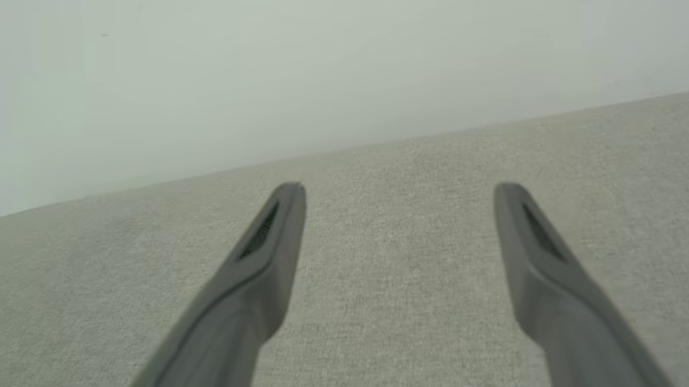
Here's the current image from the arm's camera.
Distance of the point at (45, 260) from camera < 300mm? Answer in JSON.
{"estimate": false}
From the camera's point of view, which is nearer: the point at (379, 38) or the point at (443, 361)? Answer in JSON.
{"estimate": "point at (443, 361)"}
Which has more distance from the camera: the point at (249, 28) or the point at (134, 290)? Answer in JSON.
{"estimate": "point at (249, 28)"}
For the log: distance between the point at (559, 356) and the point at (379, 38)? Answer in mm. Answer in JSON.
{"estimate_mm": 591}
